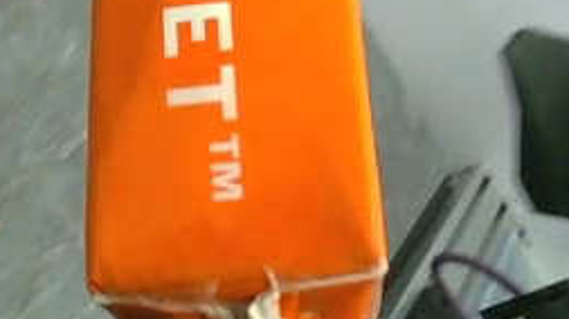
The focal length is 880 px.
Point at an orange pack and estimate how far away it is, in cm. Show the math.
Pixel: (235, 201)
Endpoints: (93, 48), (363, 48)
Size in pixels = 363 - 93 = 270 px
Actual size ≈ 2.4 cm
Distance = focal length · actual size / size in pixels = 880 · 2.4 / 270 = 7.8 cm
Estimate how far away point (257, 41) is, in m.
0.077
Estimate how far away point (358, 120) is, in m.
0.076
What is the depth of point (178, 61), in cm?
7.7
